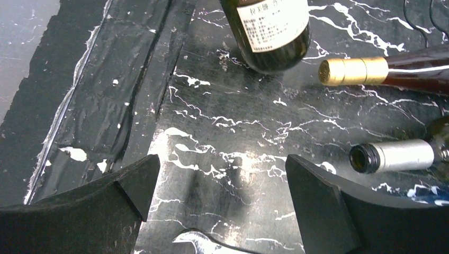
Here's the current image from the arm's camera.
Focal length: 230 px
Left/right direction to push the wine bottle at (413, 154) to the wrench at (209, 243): left.
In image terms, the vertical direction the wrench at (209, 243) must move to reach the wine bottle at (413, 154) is up.
